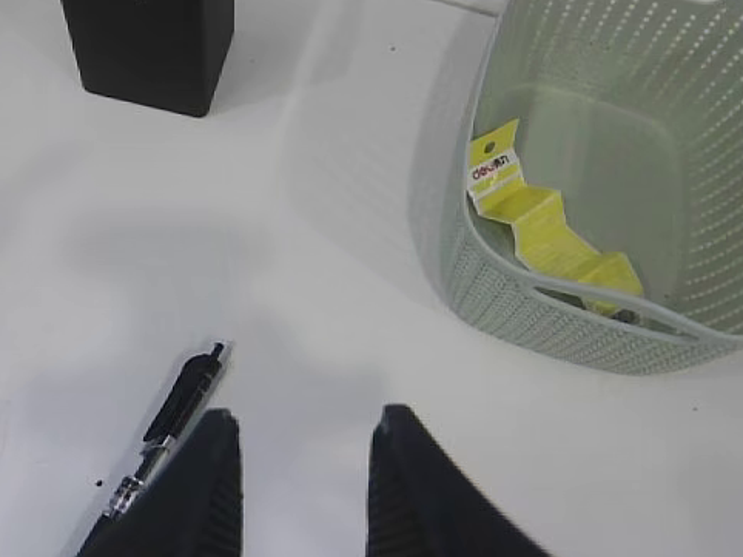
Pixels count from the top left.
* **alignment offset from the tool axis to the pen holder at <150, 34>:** left by 71 mm; up by 23 mm
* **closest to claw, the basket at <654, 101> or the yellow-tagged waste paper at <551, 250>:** the yellow-tagged waste paper
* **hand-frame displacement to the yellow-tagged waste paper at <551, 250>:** right by 141 mm; down by 88 mm; forward by 278 mm
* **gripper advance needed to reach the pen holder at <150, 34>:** 303 mm
